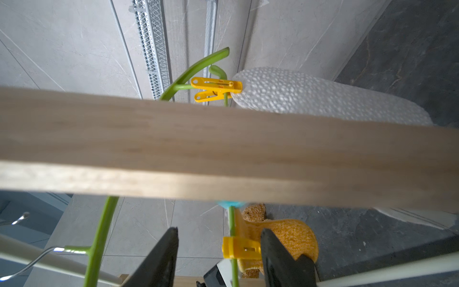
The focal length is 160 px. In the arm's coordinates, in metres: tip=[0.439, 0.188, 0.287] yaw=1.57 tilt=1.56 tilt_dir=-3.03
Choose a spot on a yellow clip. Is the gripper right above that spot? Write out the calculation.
Yellow clip: at (241, 252)
Where the gripper would land: right of the image
Error right in the image ≈ -0.044 m
Error up in the image ≈ 0.013 m
Image right, in the arm's axes = (cos(yaw), sin(yaw)) = (cos(1.57), sin(1.57)) = (0.001, 1.000)
Image up, in the arm's axes = (-sin(yaw), cos(yaw)) = (-1.000, 0.001)
Move = error right × image right + error up × image up = -0.044 × (0.001, 1.000) + 0.013 × (-1.000, 0.001) = (-0.013, -0.044) m
New position = tip + move = (0.439, 0.188) + (-0.013, -0.044) = (0.426, 0.144) m
Length of the move = √((-0.013)² + (-0.044)²) = 0.046 m
Lined up (within 0.02 m)? 0.046 ≥ 0.02, so no
